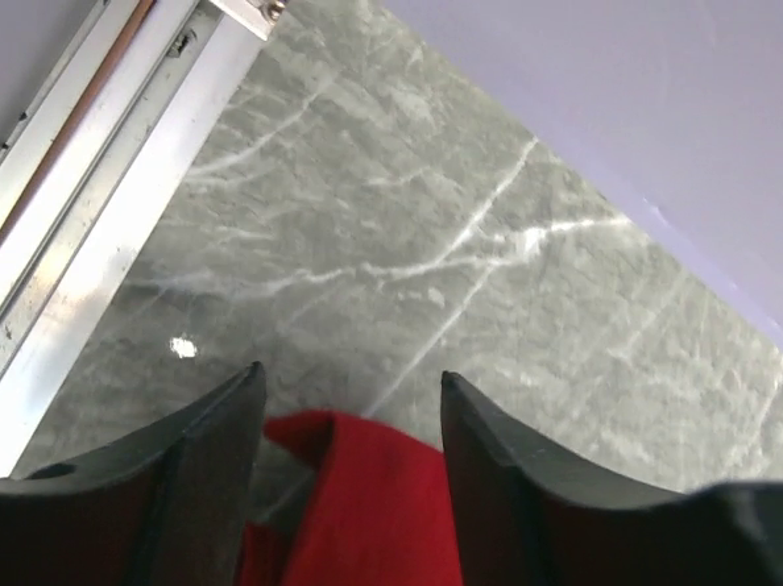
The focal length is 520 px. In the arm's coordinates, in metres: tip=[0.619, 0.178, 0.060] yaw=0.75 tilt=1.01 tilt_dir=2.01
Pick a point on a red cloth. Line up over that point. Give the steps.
Red cloth: at (369, 562)
Where the gripper would land: (308, 374)
Gap right in the picture ≈ 0.016 m
Gap up in the picture ≈ -0.061 m
Picture right, in the arm's axes = (cos(yaw), sin(yaw)) = (cos(0.75), sin(0.75)) = (0.732, 0.682)
Picture up, in the arm's axes = (-sin(yaw), cos(yaw)) = (-0.682, 0.732)
Move = gap right × picture right + gap up × picture up = 0.016 × (0.732, 0.682) + (-0.061) × (-0.682, 0.732) = (0.053, -0.034) m
Goal = tip + move = (0.619, 0.178) + (0.053, -0.034) = (0.672, 0.144) m
Distance to move = √(0.053² + (-0.034)²) = 0.063 m
Lined up already (within 0.02 m)? 0.063 ≥ 0.02, so no
